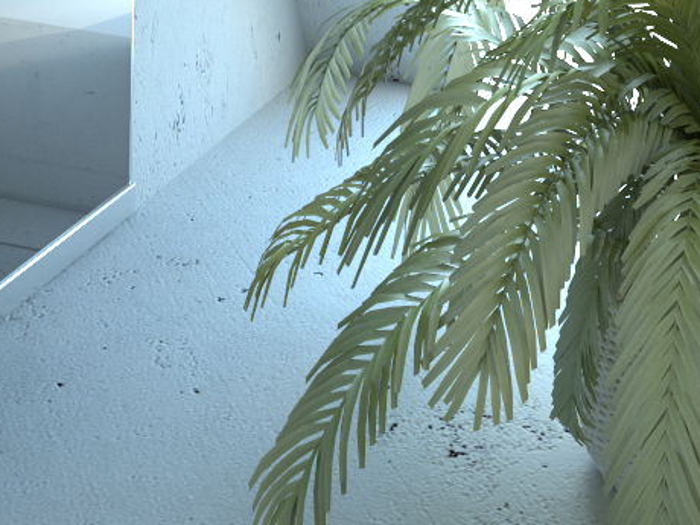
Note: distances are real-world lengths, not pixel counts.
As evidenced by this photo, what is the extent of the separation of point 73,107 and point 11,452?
24.8 inches

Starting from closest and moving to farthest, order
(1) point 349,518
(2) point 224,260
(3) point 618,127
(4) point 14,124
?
(3) point 618,127 → (1) point 349,518 → (4) point 14,124 → (2) point 224,260

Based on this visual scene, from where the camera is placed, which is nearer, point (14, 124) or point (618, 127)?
point (618, 127)

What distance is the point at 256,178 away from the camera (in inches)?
106

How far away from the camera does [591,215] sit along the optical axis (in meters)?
1.37

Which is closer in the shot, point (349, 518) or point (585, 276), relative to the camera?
point (585, 276)

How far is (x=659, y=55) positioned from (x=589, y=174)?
1.00 feet

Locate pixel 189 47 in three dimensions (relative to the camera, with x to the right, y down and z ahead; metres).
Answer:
(-0.31, -0.41, 2.61)

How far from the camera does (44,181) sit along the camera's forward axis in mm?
2169

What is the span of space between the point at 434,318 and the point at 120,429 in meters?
0.68

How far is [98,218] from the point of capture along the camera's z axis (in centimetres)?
237

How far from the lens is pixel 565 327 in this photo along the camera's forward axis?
5.10 feet

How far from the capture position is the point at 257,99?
3.06 m

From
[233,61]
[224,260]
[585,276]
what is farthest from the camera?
[233,61]

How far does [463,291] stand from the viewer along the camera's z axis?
1.35 meters

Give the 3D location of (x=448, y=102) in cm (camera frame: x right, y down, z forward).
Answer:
(11, -18, 148)

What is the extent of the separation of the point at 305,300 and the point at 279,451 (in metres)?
0.86

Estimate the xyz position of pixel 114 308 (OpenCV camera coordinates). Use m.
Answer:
(-0.36, 0.07, 2.18)

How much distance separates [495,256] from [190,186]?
1395 mm

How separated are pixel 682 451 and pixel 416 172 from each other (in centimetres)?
41

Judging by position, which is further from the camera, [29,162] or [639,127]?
[29,162]

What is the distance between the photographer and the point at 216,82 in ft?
9.16

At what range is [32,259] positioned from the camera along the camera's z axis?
2.18 m
